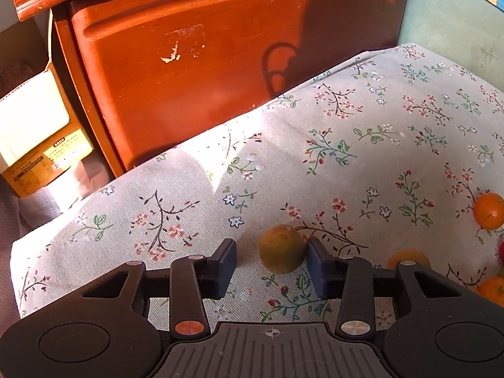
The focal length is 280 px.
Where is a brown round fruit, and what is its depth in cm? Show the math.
Position in the image: (282, 247)
Opposite edges: (271, 227), (293, 270)
Apparent size = sqrt((293 - 271)^2 + (270 - 227)^2) = 48 px
True size ≈ 2.8 cm
Distance from the camera = focal length * true size / apparent size = 280 * 2.8 / 48 = 16.3 cm
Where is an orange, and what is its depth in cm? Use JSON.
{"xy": [491, 208], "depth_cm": 17.0}
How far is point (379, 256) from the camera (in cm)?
17.1
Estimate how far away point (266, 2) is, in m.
0.21
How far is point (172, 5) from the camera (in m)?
0.16
